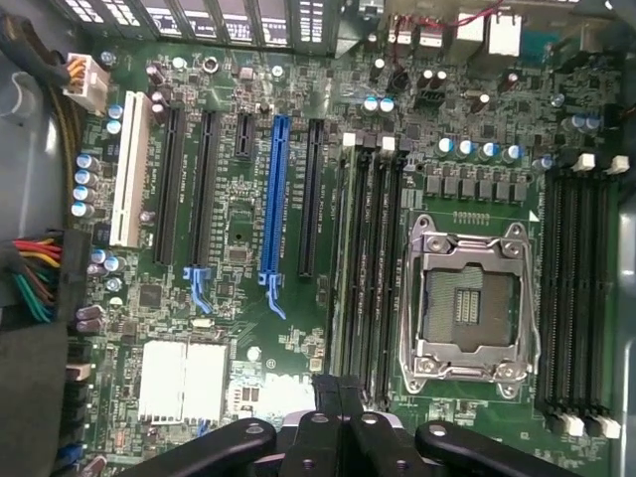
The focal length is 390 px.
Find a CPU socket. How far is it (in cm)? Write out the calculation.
Location: (467, 307)
Endpoints: (466, 380), (475, 235)
Span in the image = sqrt((475 - 466)^2 + (380 - 235)^2) = 145 px
Actual span ≈ 8.3 cm
Depth = focal length * actual span / span in the image = 390 * 8.3 / 145 = 22.3 cm
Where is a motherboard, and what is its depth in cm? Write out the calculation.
Location: (314, 216)
Endpoints: (92, 255), (614, 256)
Span in the image = sqrt((614 - 92)^2 + (256 - 255)^2) = 522 px
Actual span ≈ 30.4 cm
Depth = focal length * actual span / span in the image = 390 * 30.4 / 522 = 22.7 cm
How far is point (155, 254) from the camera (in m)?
0.216
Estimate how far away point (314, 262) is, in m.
0.226
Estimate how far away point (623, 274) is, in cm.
23.0
